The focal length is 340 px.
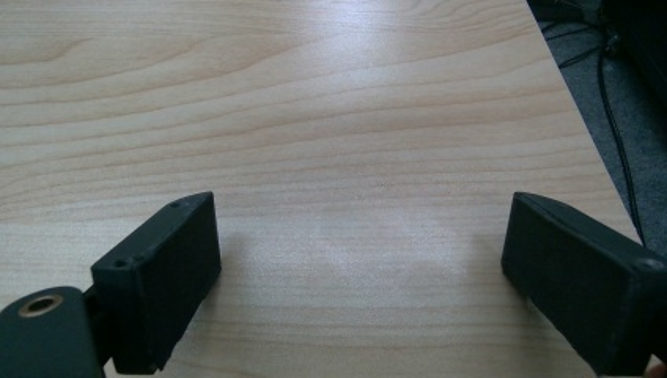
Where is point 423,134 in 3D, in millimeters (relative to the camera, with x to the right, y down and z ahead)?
(33, -19, 123)

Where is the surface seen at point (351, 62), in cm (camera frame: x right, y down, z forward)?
(0.8, -5.2, 14.0)

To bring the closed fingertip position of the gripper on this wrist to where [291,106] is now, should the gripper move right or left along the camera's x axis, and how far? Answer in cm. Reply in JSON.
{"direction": "left", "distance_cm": 2.4}

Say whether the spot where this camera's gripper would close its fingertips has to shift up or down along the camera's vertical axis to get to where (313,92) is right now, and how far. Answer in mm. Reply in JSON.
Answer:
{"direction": "up", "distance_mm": 44}

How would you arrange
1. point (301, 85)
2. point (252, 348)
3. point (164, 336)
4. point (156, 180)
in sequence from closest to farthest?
point (164, 336)
point (252, 348)
point (156, 180)
point (301, 85)

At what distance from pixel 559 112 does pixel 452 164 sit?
0.050m

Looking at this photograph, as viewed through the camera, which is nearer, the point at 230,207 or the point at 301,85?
the point at 230,207

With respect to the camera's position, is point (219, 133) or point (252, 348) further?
point (219, 133)

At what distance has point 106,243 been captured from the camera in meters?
0.103

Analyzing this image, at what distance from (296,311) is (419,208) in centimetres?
4.9

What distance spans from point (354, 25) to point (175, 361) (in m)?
0.142

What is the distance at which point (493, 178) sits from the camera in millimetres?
115

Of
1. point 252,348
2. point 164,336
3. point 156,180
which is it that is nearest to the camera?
point 164,336

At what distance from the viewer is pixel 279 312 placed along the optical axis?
94mm

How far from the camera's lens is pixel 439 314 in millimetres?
94

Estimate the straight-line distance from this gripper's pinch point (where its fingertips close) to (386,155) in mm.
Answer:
21

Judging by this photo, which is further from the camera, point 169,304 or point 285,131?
point 285,131

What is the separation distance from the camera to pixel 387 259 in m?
0.102

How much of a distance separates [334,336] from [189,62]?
119 mm

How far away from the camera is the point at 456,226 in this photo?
10.6cm

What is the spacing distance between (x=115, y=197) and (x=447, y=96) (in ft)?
0.403

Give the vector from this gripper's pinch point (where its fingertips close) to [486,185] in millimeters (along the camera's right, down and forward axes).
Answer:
(42, -8, 1)

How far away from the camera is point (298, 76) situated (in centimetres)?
13.6

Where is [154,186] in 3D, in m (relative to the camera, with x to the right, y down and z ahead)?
(-0.059, -0.001, 0.112)

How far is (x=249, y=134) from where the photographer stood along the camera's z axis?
0.402 feet

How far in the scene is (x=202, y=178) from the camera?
114mm
